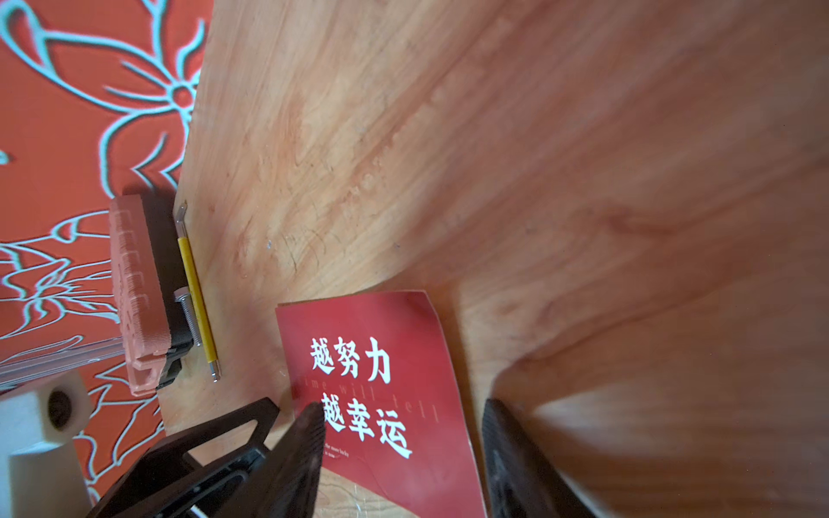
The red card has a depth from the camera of 13.3 centimetres.
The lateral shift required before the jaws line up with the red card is 1.3 centimetres to the left.
